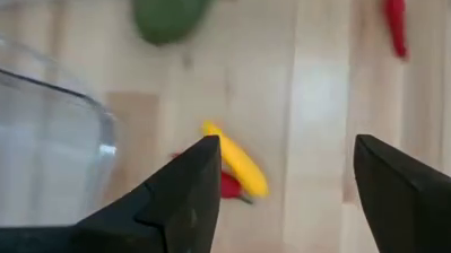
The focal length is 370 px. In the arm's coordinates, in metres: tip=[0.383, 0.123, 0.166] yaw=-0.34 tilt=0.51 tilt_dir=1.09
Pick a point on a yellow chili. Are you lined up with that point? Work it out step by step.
Yellow chili: pixel (234, 162)
Where the gripper would land: (251, 148)
Gap right in the picture ≈ -0.013 m
Gap up in the picture ≈ -0.009 m
Picture right, in the arm's axes = (cos(yaw), sin(yaw)) = (cos(-0.34), sin(-0.34)) = (0.943, -0.333)
Picture up, in the arm's axes = (-sin(yaw), cos(yaw)) = (0.333, 0.943)
Move = gap right · picture right + gap up · picture up = -0.013 · (0.943, -0.333) + (-0.009) · (0.333, 0.943) = (-0.015, -0.004) m
Target = tip + move = (0.383, 0.123) + (-0.015, -0.004) = (0.368, 0.119) m
Length of the move = √((-0.015)² + (-0.004)²) = 0.016 m
Lined up (within 0.02 m)? 0.016 < 0.02, so yes
